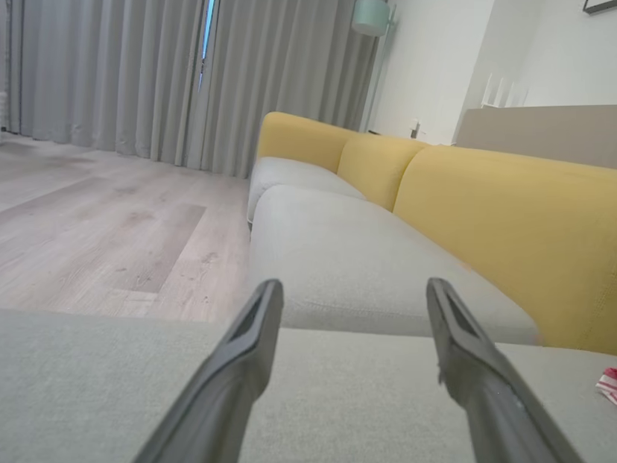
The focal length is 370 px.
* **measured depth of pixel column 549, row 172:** 0.9 m
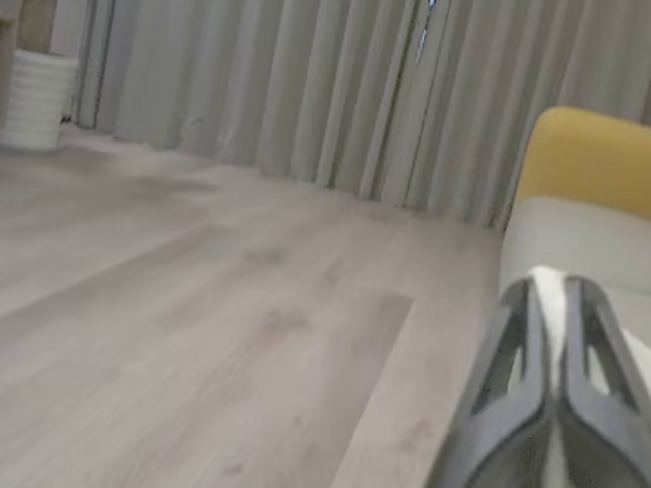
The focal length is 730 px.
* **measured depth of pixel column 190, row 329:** 1.7 m
